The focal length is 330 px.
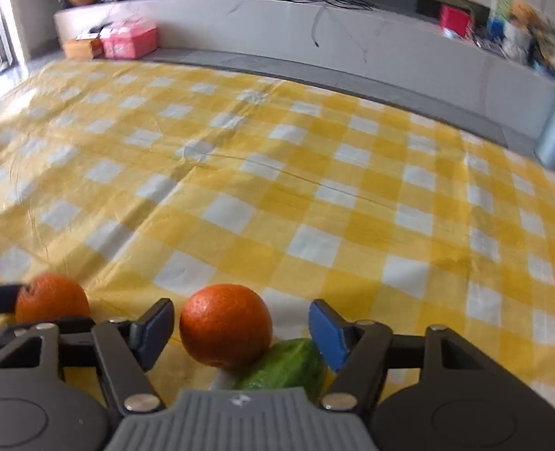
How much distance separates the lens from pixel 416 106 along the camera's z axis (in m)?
1.244

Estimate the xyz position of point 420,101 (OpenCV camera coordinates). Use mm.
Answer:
(620, -524, 1279)

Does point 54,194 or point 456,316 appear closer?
point 456,316

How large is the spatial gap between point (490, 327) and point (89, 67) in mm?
589

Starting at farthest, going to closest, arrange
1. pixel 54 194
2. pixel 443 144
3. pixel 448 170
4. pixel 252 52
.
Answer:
pixel 252 52, pixel 443 144, pixel 448 170, pixel 54 194

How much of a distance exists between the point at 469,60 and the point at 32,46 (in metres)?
2.749

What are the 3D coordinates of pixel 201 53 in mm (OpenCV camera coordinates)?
(-368, -872, 1515)

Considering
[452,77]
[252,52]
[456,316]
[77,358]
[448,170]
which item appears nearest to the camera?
[77,358]

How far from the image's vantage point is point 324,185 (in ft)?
0.833

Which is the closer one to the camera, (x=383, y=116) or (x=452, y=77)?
(x=383, y=116)

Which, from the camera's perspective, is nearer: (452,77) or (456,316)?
(456,316)

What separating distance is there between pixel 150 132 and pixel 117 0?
1.930m

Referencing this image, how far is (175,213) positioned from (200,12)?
1.618 meters

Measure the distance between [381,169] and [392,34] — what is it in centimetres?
126.7

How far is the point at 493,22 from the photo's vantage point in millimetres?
1110

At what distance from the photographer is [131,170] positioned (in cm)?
25.7

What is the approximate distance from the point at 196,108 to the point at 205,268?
0.199 meters

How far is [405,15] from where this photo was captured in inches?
51.01

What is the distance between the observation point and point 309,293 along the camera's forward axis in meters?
0.190

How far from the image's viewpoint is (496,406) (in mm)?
49

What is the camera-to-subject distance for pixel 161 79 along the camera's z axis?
14.95 inches

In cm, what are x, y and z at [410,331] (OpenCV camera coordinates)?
(7.7, 5.9, 17.5)

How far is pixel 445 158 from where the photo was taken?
11.50 inches
